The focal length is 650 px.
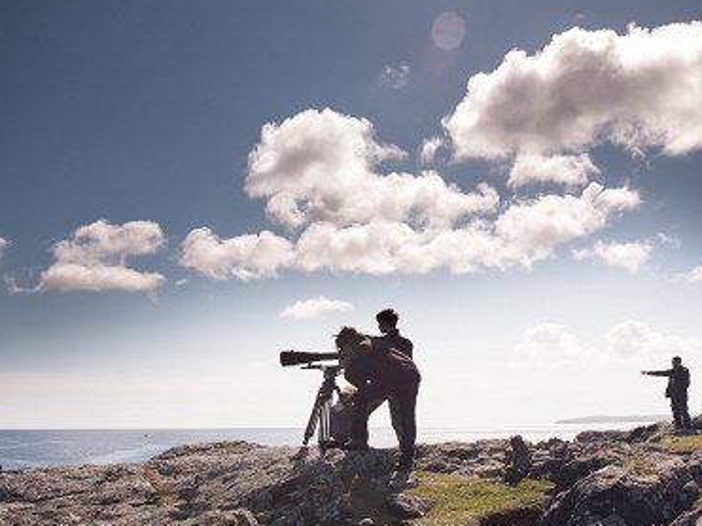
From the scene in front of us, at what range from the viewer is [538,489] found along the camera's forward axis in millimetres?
21618

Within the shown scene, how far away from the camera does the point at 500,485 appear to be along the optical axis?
22.4 meters

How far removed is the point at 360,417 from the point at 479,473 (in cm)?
514

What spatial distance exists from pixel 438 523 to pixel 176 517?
26.1ft

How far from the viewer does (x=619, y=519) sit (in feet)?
50.5

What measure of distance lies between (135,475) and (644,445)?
2159 centimetres

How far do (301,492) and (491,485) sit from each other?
21.8 feet

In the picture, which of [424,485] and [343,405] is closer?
[424,485]

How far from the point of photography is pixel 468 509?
19.7 m

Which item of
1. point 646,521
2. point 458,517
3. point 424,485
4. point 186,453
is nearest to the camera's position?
point 646,521

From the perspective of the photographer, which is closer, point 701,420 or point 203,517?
point 203,517

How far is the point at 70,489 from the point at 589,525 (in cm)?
1855

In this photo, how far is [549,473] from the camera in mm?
22724

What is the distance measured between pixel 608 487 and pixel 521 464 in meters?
8.01

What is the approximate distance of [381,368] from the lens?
938 inches

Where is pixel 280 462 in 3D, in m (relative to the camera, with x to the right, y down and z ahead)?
(-2.59, 7.46, 23.91)

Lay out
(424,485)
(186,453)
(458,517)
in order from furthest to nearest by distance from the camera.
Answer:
(186,453) → (424,485) → (458,517)

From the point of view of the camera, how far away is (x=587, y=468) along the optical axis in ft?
70.3

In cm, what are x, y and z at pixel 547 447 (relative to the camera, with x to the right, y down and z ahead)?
(811, 774, 2695)

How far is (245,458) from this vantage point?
25.7m

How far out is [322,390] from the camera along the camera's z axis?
26.3 m

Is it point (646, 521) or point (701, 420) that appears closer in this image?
point (646, 521)

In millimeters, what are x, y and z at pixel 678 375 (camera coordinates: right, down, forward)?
(19238, 6798, 38594)
